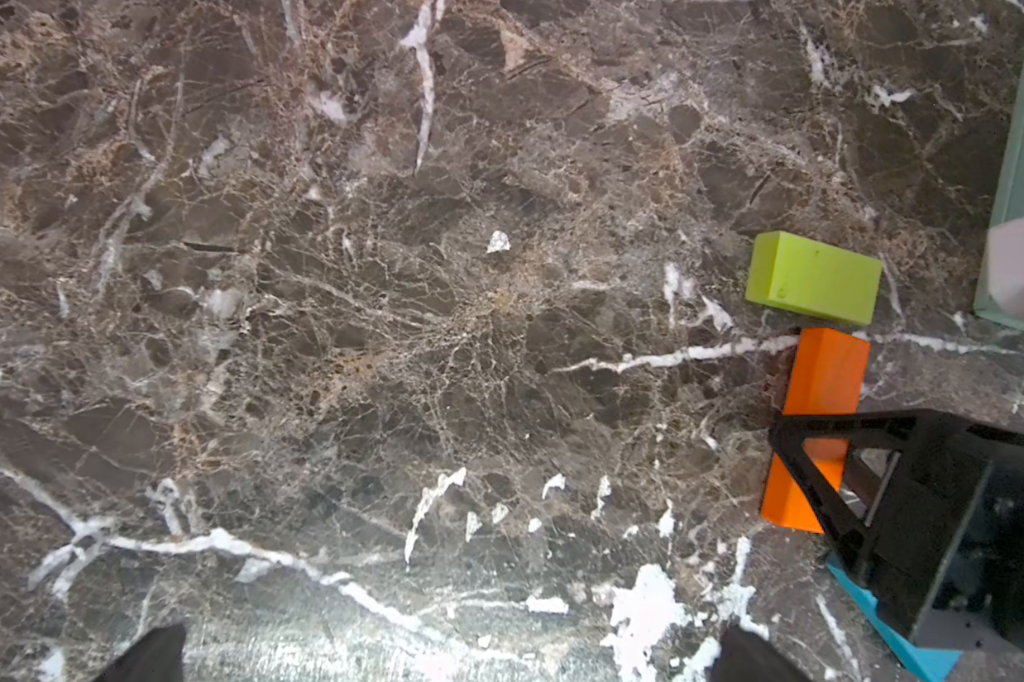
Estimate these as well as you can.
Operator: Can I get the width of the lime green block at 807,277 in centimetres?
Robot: 3.1 cm
